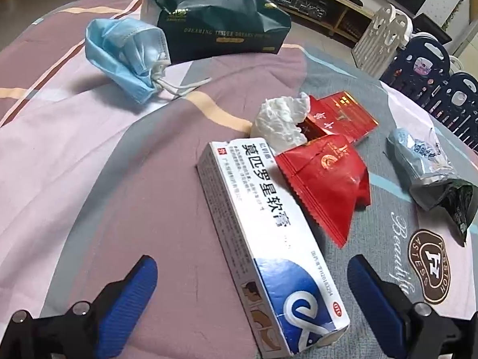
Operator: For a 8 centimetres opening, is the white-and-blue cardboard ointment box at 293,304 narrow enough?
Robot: Yep.
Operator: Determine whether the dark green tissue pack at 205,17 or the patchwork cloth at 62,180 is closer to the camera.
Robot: The patchwork cloth.
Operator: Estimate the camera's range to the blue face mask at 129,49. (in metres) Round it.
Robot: 0.16 metres.
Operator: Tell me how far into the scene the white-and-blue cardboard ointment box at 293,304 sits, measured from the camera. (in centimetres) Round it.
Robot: 12 centimetres.
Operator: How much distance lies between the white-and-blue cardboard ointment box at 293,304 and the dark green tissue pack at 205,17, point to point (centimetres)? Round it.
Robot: 24 centimetres.
